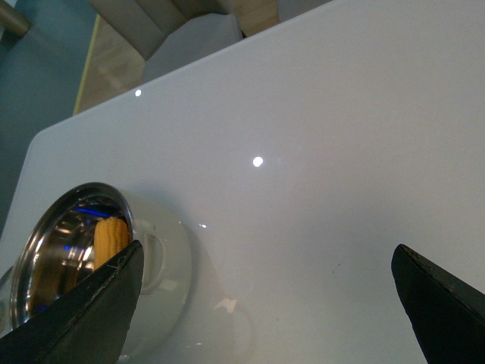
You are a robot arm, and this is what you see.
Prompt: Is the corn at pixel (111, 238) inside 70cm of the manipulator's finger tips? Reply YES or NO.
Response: YES.

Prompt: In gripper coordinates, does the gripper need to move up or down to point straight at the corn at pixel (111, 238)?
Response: Down.

